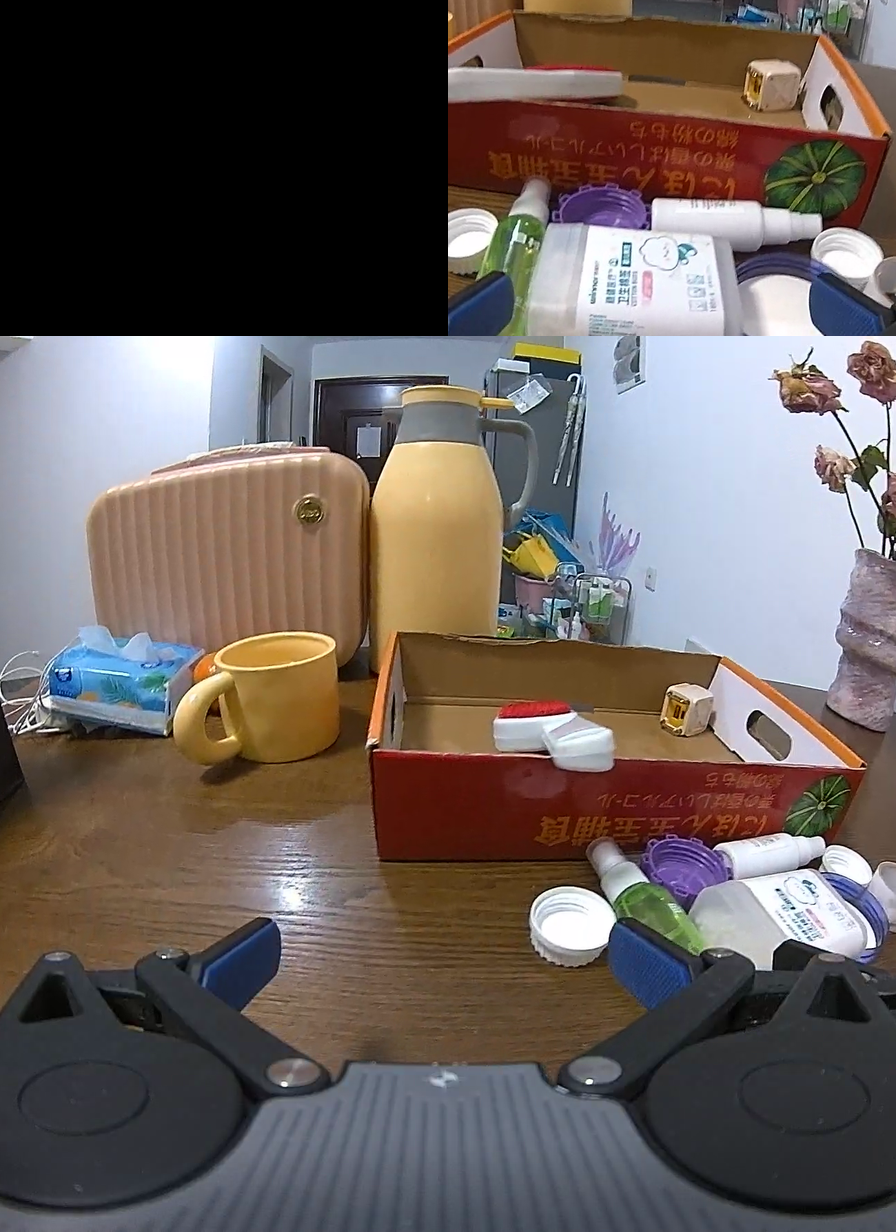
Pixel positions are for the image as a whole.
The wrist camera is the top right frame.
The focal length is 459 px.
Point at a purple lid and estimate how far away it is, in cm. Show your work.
Location: (599, 204)
Edges: (557, 201), (648, 208)
Size in the image = sqrt((648 - 557)^2 + (208 - 201)^2) = 91 px
True size: about 5.1 cm
Depth = focal length * true size / size in the image = 459 * 5.1 / 91 = 25.7 cm
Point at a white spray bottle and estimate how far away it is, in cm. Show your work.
Location: (733, 223)
Edges: (736, 250), (737, 200)
Size in the image = sqrt((737 - 736)^2 + (250 - 200)^2) = 50 px
True size: about 2.7 cm
Depth = focal length * true size / size in the image = 459 * 2.7 / 50 = 24.8 cm
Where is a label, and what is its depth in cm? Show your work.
Location: (630, 299)
Edges: (578, 297), (722, 306)
Size in the image = sqrt((722 - 578)^2 + (306 - 297)^2) = 144 px
True size: about 5.5 cm
Depth = focal length * true size / size in the image = 459 * 5.5 / 144 = 17.5 cm
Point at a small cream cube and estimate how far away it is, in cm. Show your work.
Location: (772, 84)
Edges: (745, 81), (800, 90)
Size in the image = sqrt((800 - 745)^2 + (90 - 81)^2) = 56 px
True size: about 5.3 cm
Depth = focal length * true size / size in the image = 459 * 5.3 / 56 = 43.4 cm
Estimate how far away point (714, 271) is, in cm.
18.4
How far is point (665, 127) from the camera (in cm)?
24.4
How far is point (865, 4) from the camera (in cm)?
179.3
